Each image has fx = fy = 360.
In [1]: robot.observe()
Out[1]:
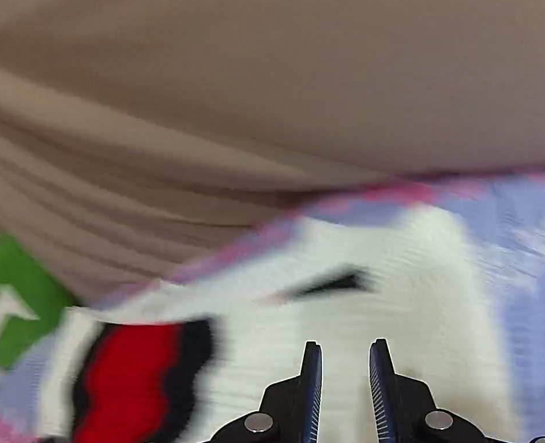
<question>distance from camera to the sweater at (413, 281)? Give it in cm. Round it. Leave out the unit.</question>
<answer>21</answer>
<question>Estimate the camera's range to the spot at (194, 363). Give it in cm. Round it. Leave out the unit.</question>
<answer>26</answer>
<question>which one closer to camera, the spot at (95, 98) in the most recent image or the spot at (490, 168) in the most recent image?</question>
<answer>spot at (490, 168) in the most recent image</answer>
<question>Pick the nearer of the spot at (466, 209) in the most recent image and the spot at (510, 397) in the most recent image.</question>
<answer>spot at (510, 397) in the most recent image</answer>
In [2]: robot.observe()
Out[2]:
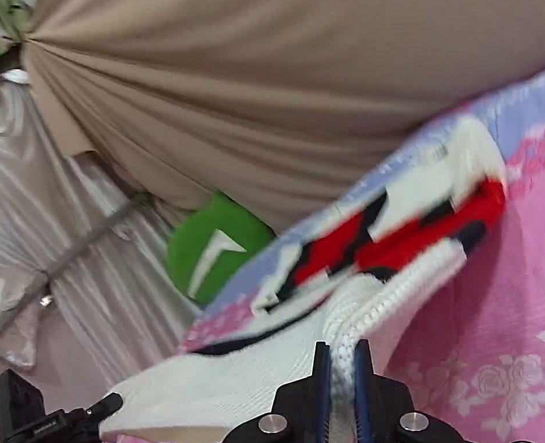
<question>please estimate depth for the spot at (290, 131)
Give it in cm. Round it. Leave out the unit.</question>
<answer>80</answer>
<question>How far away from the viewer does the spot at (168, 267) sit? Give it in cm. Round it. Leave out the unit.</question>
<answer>116</answer>
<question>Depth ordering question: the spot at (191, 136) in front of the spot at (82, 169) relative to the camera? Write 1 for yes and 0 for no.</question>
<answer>1</answer>
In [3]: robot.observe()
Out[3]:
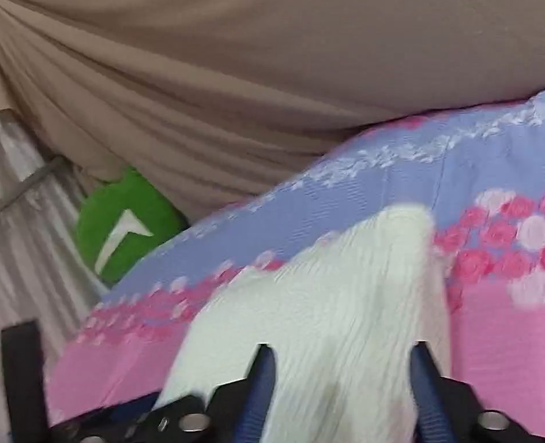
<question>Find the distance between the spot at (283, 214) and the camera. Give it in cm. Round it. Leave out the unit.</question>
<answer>49</answer>
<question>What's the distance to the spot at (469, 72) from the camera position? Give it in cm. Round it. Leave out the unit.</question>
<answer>39</answer>
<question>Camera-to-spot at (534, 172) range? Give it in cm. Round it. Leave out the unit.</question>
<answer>26</answer>
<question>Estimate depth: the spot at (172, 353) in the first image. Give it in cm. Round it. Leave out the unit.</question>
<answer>28</answer>
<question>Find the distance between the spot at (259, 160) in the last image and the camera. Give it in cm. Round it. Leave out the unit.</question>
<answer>70</answer>
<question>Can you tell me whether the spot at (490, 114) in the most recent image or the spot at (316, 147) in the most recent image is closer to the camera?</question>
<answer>spot at (490, 114) in the most recent image</answer>
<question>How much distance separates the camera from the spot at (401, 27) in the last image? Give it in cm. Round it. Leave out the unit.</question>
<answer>39</answer>
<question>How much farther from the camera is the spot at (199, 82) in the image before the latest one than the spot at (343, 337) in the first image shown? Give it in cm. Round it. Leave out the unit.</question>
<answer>57</answer>
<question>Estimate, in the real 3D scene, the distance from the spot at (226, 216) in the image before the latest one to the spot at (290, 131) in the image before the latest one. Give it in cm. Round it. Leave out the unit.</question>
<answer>37</answer>
